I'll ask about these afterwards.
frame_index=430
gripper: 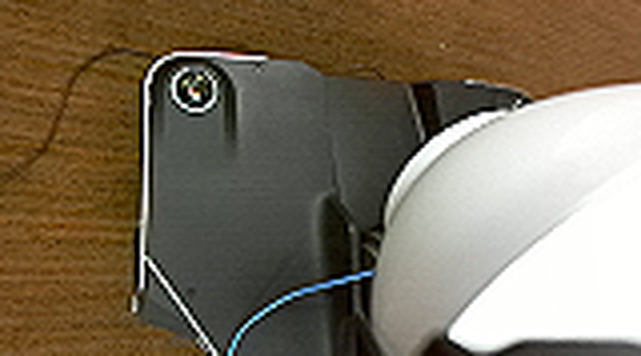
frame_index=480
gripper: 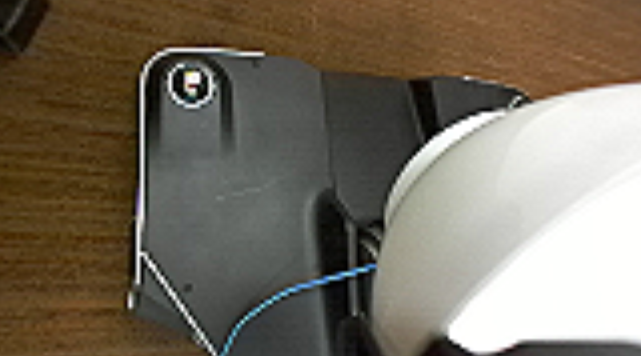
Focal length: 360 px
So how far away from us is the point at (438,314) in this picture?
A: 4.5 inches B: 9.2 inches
A: 4.5 inches
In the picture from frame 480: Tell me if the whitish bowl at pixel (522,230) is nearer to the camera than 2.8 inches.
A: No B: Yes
A: No
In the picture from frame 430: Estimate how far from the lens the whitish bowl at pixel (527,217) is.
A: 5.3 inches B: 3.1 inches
A: 5.3 inches
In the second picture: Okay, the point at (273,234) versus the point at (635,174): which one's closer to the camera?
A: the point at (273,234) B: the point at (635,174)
B: the point at (635,174)
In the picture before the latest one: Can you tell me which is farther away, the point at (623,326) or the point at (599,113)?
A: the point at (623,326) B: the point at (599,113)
B: the point at (599,113)
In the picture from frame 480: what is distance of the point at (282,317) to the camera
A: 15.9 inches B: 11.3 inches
A: 15.9 inches
